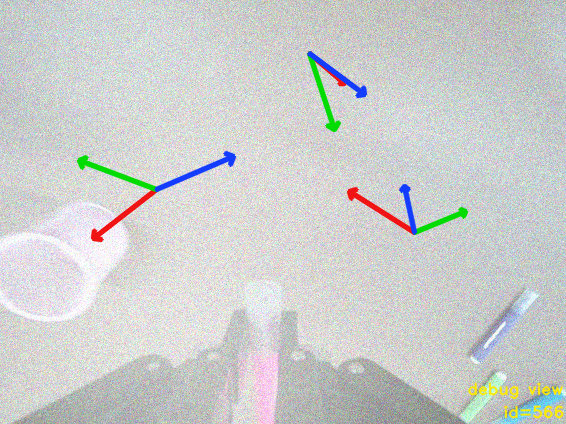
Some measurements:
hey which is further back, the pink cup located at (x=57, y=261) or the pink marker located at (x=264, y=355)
The pink cup.
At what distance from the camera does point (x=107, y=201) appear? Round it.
39 centimeters.
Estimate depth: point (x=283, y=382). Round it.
10 centimeters.
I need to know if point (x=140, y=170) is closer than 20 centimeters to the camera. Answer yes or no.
No.
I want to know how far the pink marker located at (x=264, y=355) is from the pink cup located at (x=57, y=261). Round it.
34 centimeters.
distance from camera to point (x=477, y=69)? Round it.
37 centimeters.
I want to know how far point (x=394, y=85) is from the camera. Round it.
37 centimeters.
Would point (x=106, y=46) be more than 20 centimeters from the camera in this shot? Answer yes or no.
Yes.
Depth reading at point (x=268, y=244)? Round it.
42 centimeters.
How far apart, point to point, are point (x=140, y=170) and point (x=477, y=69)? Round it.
38 centimeters.
